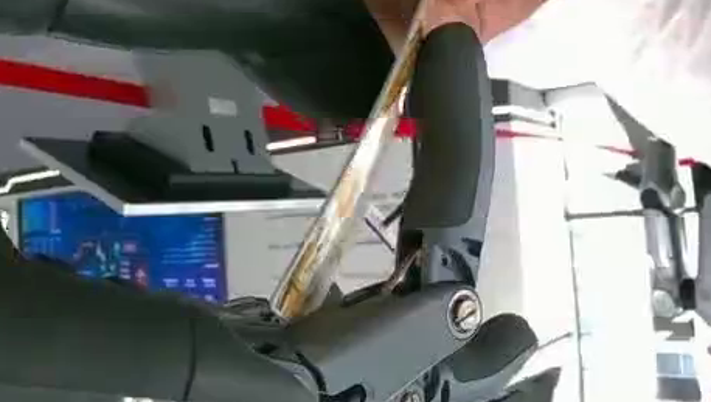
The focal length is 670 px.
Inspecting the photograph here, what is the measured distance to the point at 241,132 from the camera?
49.15 inches

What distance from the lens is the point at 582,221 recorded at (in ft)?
19.186

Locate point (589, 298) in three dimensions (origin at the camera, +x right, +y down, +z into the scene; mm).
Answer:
(2044, 851, 5794)

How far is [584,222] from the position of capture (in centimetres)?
584.7

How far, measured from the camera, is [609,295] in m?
5.699

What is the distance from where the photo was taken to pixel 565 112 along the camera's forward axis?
593.2cm

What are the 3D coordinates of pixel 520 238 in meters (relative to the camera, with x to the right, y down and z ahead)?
(1.318, 0.293, 5.290)

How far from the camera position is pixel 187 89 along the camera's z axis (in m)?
1.175

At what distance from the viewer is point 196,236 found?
718.2 cm

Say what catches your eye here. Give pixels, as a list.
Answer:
- thin card (370,143)

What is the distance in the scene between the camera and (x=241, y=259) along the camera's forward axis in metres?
7.009
